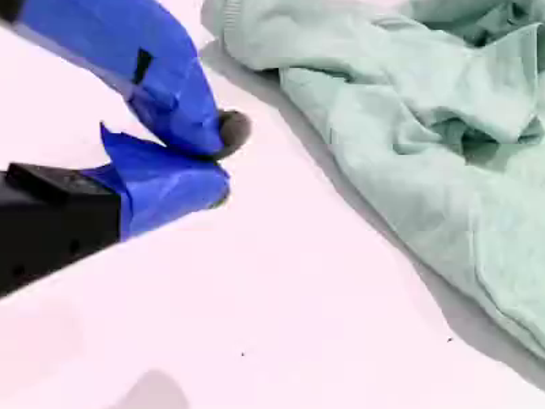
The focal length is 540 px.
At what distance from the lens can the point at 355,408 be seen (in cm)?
12.0

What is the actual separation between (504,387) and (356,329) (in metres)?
0.04

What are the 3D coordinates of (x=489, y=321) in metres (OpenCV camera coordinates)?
(0.056, 0.030, 0.138)

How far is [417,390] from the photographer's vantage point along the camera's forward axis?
12.2 cm

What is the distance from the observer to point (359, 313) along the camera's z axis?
14.0 centimetres

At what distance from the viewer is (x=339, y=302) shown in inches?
5.63

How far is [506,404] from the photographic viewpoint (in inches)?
4.68

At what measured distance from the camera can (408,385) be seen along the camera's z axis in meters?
0.12

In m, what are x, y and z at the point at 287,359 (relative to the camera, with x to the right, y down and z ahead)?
(0.004, 0.038, 0.130)

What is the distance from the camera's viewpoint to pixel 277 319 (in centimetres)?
13.9

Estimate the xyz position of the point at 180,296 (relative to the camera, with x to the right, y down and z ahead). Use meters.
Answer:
(-0.025, 0.025, 0.147)

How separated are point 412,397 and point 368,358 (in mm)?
13

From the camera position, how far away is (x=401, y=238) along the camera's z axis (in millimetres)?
163

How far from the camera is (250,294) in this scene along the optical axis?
14.7 centimetres
